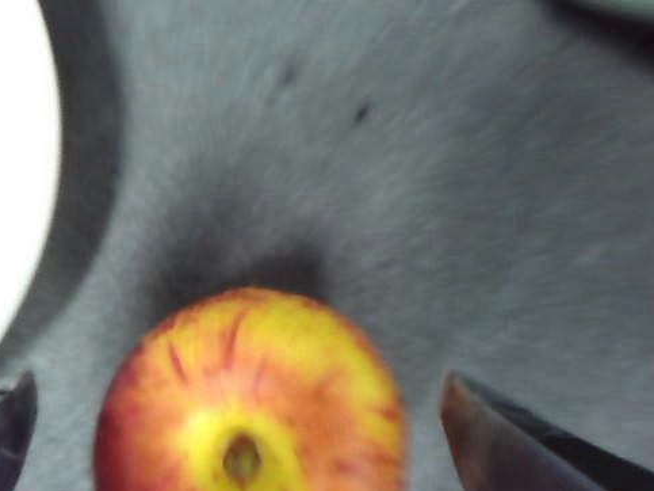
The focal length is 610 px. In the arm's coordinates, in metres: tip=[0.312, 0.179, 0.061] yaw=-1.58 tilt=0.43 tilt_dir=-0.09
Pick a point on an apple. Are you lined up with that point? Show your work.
Apple: at (252, 441)
Spot straight below the gripper: (241, 387)
Error right in the image ≈ 0.002 m
Error up in the image ≈ -0.008 m
Image right, in the arm's axes = (cos(yaw), sin(yaw)) = (cos(-1.58), sin(-1.58)) = (-0.009, -1.000)
Image up, in the arm's axes = (-sin(yaw), cos(yaw)) = (1.000, -0.009)
Move = error right · image right + error up · image up = 0.002 · (-0.009, -1.000) + (-0.008) · (1.000, -0.009) = (-0.008, -0.002) m
Target = tip + move = (0.312, 0.179) + (-0.008, -0.002) = (0.304, 0.177) m
Distance to move = √((-0.008)² + (-0.002)²) = 0.008 m
Lined up (within 0.02 m)? 0.008 < 0.02, so yes
